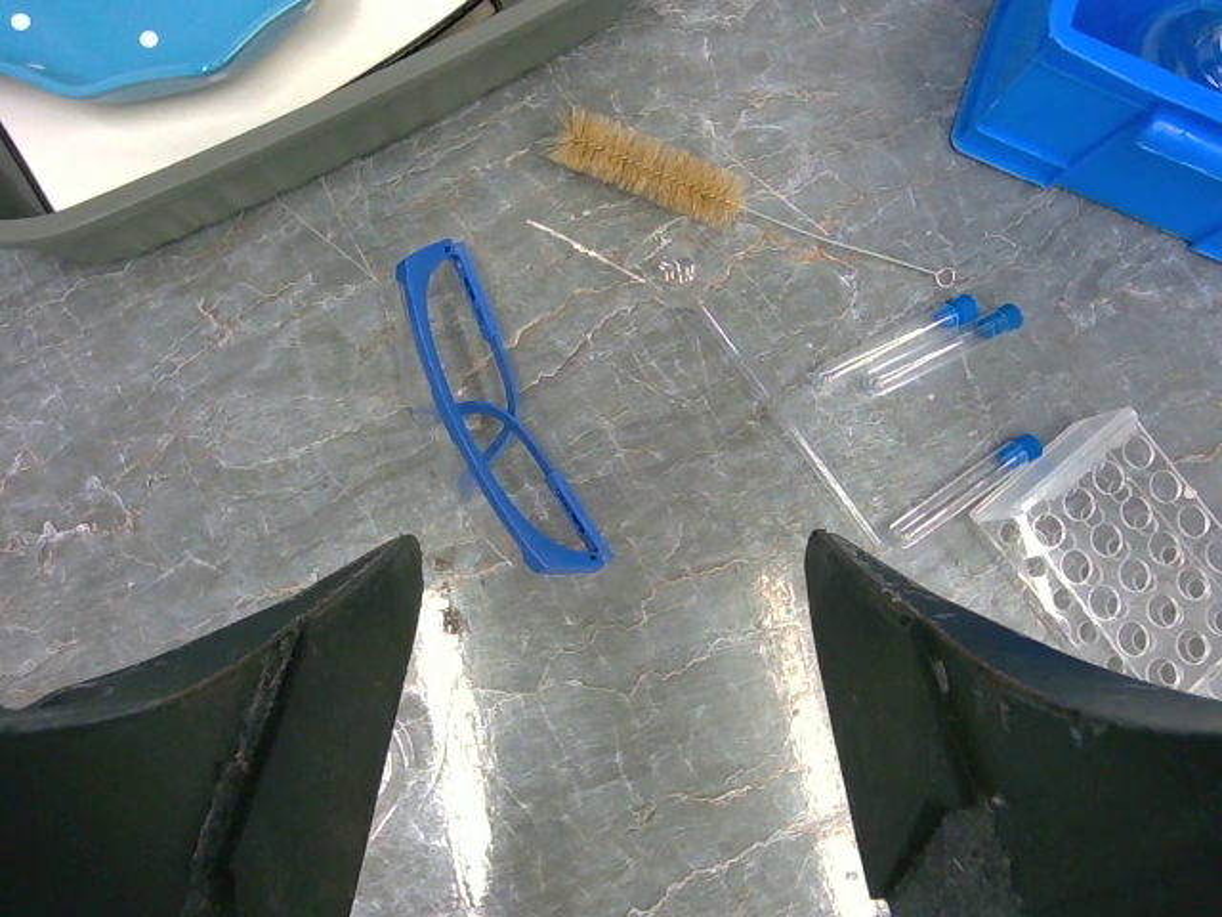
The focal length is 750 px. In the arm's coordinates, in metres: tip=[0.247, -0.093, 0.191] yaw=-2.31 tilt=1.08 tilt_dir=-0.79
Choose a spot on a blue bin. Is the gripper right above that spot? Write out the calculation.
Blue bin: pixel (1062, 109)
Where the gripper would land: (582, 585)
Gap right in the image ≈ 0.208 m
Gap up in the image ≈ 0.203 m
Image right, in the arm's axes = (cos(yaw), sin(yaw)) = (cos(-2.31), sin(-2.31)) = (-0.674, -0.739)
Image up, in the arm's axes = (-sin(yaw), cos(yaw)) = (0.739, -0.674)
Move = gap right * image right + gap up * image up = 0.208 * (-0.674, -0.739) + 0.203 * (0.739, -0.674) = (0.010, -0.291) m
Goal = tip + move = (0.247, -0.093) + (0.010, -0.291) = (0.257, -0.384) m
Distance to move = sqrt(0.010^2 + (-0.291)^2) = 0.291 m
Lined up (within 0.02 m)? 0.291 >= 0.02, so no
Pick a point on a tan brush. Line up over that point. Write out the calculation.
Tan brush: pixel (600, 148)
Where the gripper would land: (582, 585)
Gap right in the image ≈ 0.006 m
Gap up in the image ≈ 0.192 m
Image right, in the arm's axes = (cos(yaw), sin(yaw)) = (cos(-2.31), sin(-2.31)) = (-0.674, -0.739)
Image up, in the arm's axes = (-sin(yaw), cos(yaw)) = (0.739, -0.674)
Move = gap right * image right + gap up * image up = 0.006 * (-0.674, -0.739) + 0.192 * (0.739, -0.674) = (0.138, -0.134) m
Goal = tip + move = (0.247, -0.093) + (0.138, -0.134) = (0.385, -0.227) m
Distance to move = sqrt(0.138^2 + (-0.134)^2) = 0.192 m
Lined up before moving (within 0.02 m)? 0.192 >= 0.02, so no
